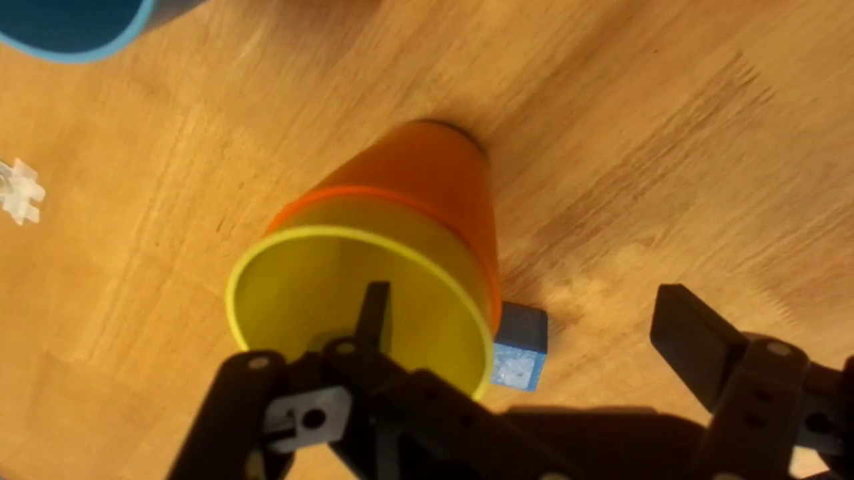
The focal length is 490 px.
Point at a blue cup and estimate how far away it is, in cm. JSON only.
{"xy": [67, 23], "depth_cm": 13.9}
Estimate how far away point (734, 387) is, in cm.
9.4
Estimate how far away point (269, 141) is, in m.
0.23
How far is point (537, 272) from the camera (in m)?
0.24
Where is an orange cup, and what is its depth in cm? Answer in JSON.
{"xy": [427, 167], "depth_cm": 15.7}
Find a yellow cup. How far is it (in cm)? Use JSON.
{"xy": [301, 287], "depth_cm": 18.1}
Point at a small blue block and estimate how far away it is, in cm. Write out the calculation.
Location: (520, 347)
Edge pixels: (511, 388), (529, 307)
Size in pixels = √((529 − 511)² + (388 − 307)²) = 83 px
Physical size ≈ 4.0 cm
Depth = focal length × physical size / size in pixels = 490 × 4.0 / 83 = 23.6 cm
